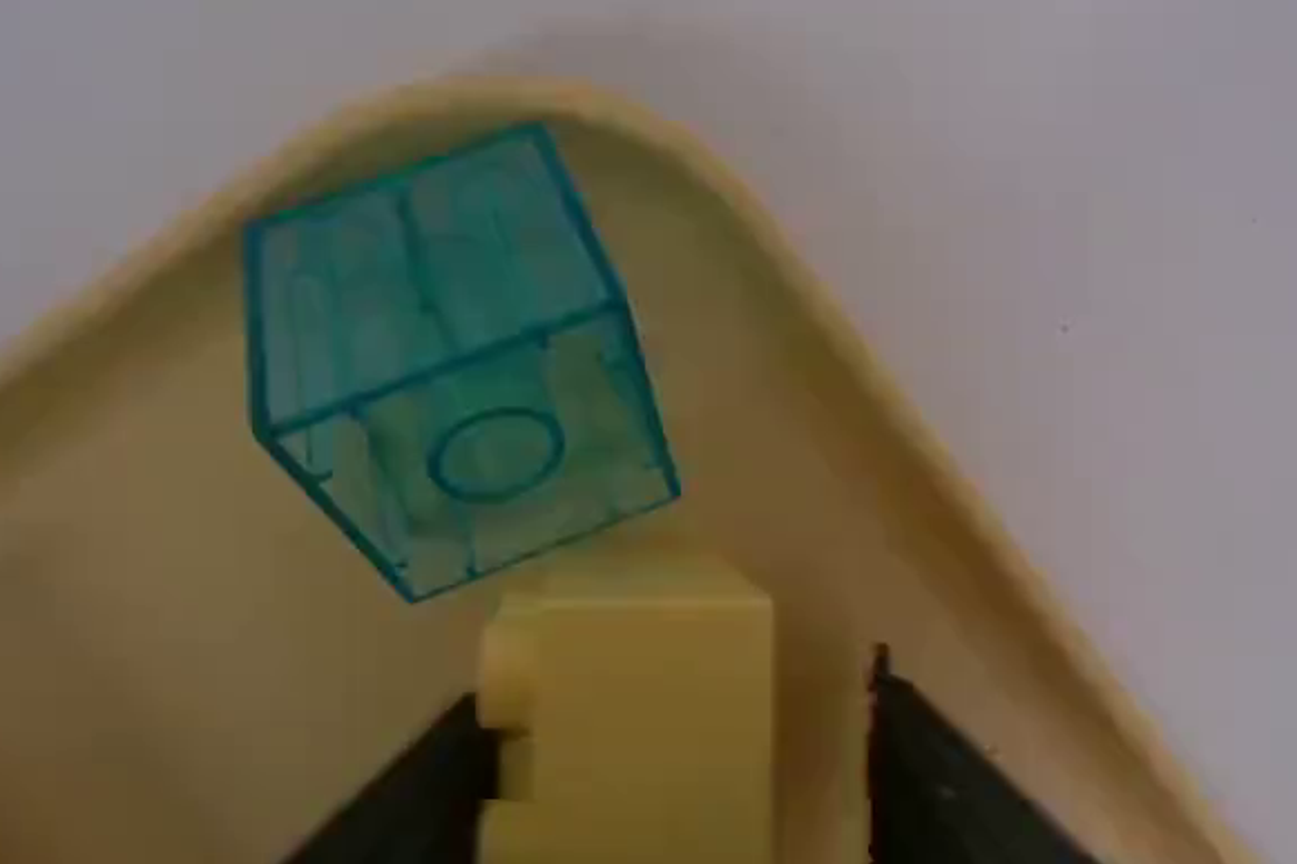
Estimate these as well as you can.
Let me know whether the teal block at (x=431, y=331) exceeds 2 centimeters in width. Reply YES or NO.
YES
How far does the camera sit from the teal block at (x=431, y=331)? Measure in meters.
0.076 meters
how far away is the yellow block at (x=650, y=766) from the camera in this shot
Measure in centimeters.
7.1 centimeters
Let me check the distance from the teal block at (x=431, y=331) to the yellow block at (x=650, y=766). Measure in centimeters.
4.1 centimeters
